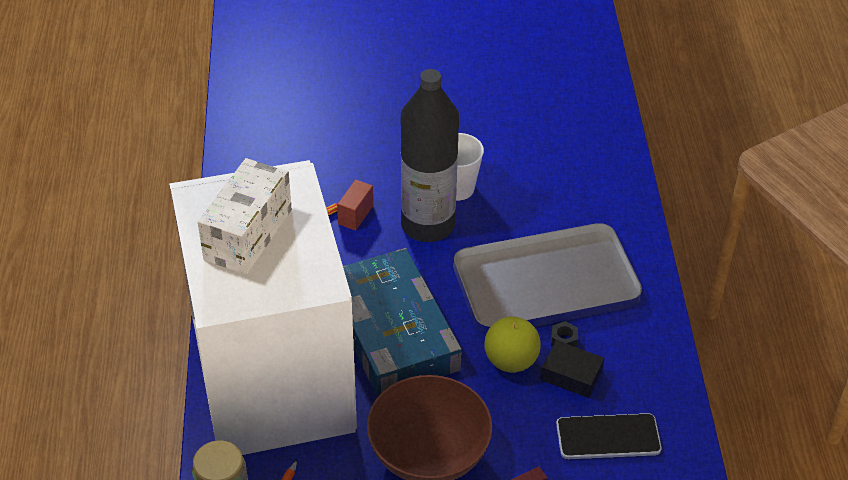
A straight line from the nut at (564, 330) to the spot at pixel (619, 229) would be 0.24 meters long.
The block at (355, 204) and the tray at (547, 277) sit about 0.33 meters from each other.
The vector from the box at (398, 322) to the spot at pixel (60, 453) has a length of 1.03 meters.
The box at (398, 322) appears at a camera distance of 2.09 meters.
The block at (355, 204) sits 2.26 meters from the camera.
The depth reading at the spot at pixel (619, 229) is 2.29 meters.
